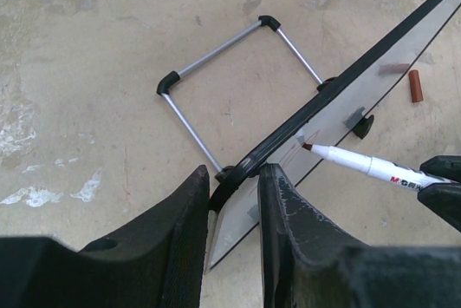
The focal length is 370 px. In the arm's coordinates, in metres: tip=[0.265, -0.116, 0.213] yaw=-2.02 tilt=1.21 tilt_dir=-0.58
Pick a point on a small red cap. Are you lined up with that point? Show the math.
Small red cap: pixel (415, 85)
Where the gripper would land, going straight down: (240, 169)
Offset right in the picture ≈ 0.280 m
Offset up in the picture ≈ 0.156 m
Picture right, in the arm's axes = (cos(yaw), sin(yaw)) = (cos(-2.02), sin(-2.02)) = (-0.434, -0.901)
Picture up, in the arm's axes = (-sin(yaw), cos(yaw)) = (0.901, -0.434)
Move = offset right × picture right + offset up × picture up = 0.280 × (-0.434, -0.901) + 0.156 × (0.901, -0.434) = (0.019, -0.320) m
Target = tip + move = (0.265, -0.116) + (0.019, -0.320) = (0.284, -0.436) m
Distance to move = √(0.019² + (-0.320)²) = 0.321 m
Lined up (within 0.02 m)? 0.321 ≥ 0.02, so no
